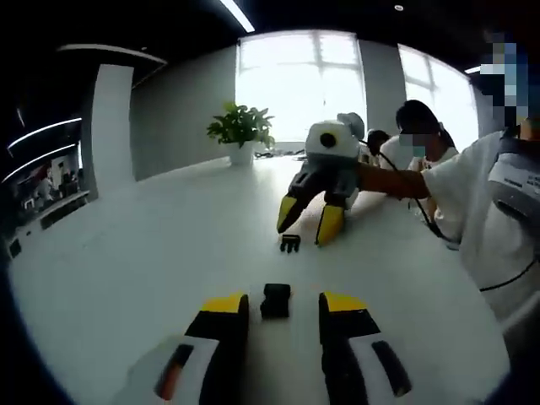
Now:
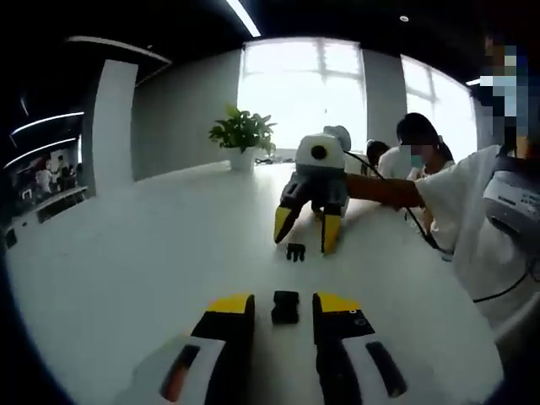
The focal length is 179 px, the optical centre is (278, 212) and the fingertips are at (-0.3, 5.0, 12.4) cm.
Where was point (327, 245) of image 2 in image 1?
[323, 236]
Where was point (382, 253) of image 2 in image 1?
[387, 245]
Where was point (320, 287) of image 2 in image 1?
[322, 282]
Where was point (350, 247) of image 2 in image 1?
[354, 240]
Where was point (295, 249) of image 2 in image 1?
[290, 240]
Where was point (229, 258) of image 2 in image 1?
[227, 253]
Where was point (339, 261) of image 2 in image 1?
[342, 254]
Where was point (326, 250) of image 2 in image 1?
[321, 241]
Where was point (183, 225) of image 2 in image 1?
[181, 222]
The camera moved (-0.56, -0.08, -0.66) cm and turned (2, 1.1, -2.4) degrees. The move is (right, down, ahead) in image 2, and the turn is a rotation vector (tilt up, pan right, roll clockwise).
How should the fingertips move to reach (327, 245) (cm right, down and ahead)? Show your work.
In image 1: (323, 236)
Lens distortion: small
Without the rotation = (323, 236) rotated by (-2, -1.1, 2.4) degrees = (318, 244)
Parallax in x = 318 - 327 = -9 px, too small to triangulate
Estimated depth ≈ 18.9 cm
Right of the camera ≈ 5.4 cm
Down from the camera ≈ 3.6 cm
Offset = (right, down, depth) - fingertips = (5.4, 3.6, 18.9) - (-0.3, 5.0, 12.4) = (5.7, -1.4, 6.5) cm
Is that point where the fingertips would close? no
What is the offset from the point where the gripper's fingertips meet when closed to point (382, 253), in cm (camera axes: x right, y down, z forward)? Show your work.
In image 1: (387, 245)
Lens distortion: too large to triangulate
Estimated depth ≈ 19.3 cm
Right of the camera ≈ 13.1 cm
Down from the camera ≈ 5.2 cm
Offset = (right, down, depth) - fingertips = (13.1, 5.2, 19.3) - (-0.3, 5.0, 12.4) = (13.4, 0.2, 6.9) cm
Is that point where the fingertips would close? no
